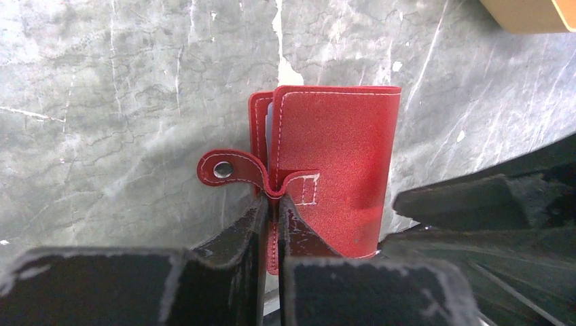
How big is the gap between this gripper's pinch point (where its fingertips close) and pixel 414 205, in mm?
75

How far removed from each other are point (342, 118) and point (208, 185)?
0.074 metres

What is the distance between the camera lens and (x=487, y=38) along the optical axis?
0.226 meters

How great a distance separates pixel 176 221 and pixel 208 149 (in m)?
0.039

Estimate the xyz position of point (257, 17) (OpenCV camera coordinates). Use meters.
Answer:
(-0.013, -0.067, 0.134)

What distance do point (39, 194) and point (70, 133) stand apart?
2.7cm

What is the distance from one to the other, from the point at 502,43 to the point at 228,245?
27.6cm

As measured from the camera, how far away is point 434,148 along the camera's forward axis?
23.4 cm

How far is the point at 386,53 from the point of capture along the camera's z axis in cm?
17.9

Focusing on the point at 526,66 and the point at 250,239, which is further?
the point at 526,66

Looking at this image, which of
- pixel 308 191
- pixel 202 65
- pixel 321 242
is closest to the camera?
pixel 321 242

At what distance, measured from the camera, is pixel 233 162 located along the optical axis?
0.470ft

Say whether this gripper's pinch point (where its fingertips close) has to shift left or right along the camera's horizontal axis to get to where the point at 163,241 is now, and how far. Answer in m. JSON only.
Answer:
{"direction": "left", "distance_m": 0.055}

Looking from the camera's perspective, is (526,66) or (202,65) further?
(526,66)

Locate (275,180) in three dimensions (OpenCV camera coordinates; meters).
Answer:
(-0.006, 0.008, 0.144)

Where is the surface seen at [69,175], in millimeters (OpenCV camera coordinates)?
(-87, 4, 115)

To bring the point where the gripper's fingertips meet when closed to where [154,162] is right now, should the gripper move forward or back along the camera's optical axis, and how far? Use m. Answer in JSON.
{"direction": "back", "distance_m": 0.019}

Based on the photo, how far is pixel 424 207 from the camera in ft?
0.510

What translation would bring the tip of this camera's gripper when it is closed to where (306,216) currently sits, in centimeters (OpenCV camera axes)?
(1.6, 1.0, 0.7)

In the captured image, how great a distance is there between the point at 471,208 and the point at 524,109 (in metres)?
0.224

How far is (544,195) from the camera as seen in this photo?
125 mm

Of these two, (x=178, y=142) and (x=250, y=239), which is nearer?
(x=250, y=239)

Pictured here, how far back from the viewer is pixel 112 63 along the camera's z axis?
111 mm

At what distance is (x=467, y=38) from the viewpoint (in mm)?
214

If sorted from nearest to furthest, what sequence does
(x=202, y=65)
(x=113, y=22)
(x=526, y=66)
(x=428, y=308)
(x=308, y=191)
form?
(x=428, y=308)
(x=113, y=22)
(x=202, y=65)
(x=308, y=191)
(x=526, y=66)

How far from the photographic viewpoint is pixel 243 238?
8.8 centimetres

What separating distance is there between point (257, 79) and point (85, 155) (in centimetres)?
8.1
